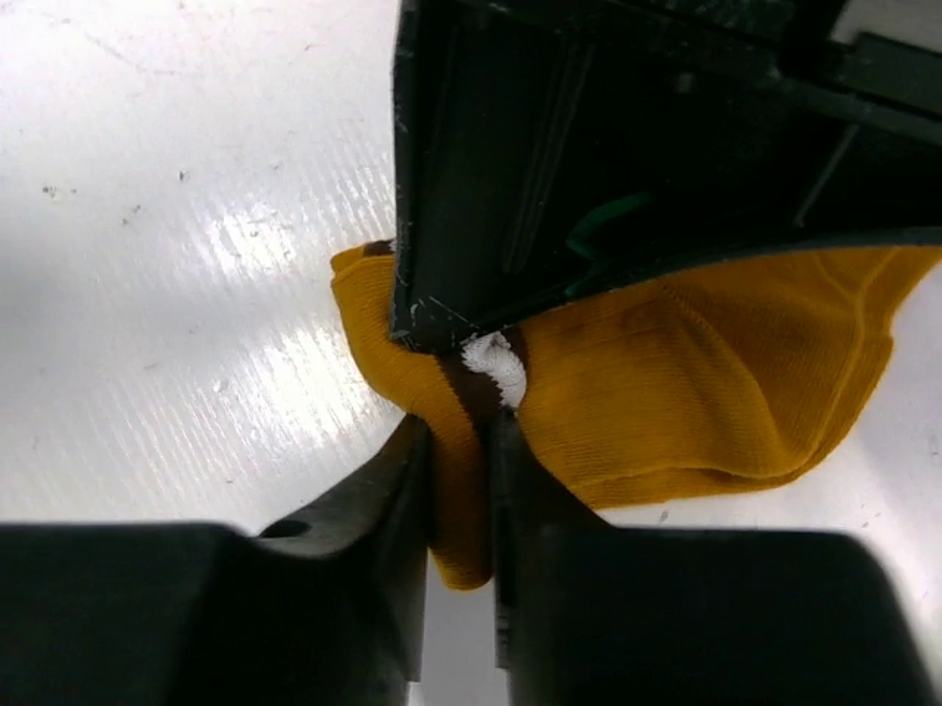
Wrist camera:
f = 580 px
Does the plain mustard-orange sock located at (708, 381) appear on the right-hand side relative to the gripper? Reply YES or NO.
YES.
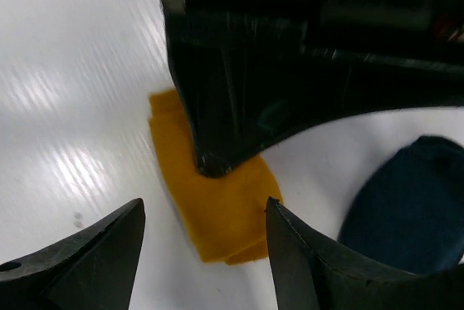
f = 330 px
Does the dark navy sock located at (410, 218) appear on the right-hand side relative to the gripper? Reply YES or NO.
YES.
